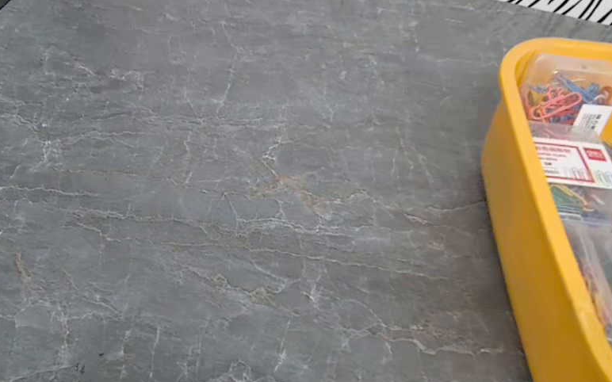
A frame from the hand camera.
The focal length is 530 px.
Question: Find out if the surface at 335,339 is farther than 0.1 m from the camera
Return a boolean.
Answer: True

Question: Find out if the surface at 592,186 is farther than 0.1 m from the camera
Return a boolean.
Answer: True

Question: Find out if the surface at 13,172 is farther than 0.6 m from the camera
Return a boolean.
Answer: False

